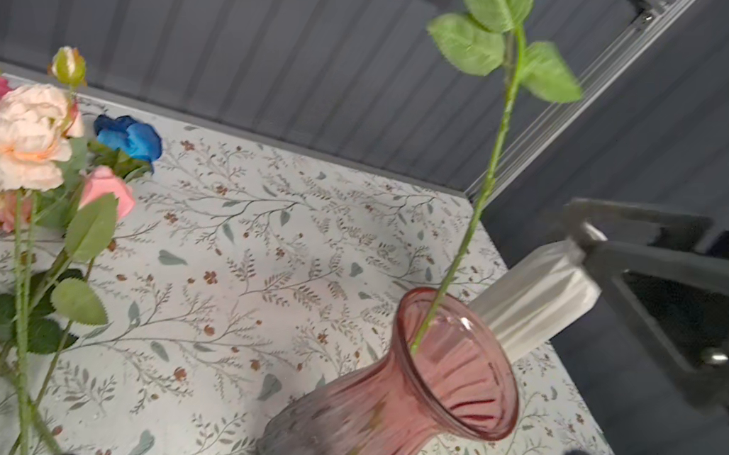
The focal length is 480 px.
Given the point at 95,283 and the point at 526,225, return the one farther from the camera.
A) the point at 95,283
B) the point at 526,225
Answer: B)
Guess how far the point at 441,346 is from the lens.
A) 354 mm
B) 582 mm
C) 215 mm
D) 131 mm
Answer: A)
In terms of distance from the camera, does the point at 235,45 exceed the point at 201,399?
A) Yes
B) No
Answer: A)
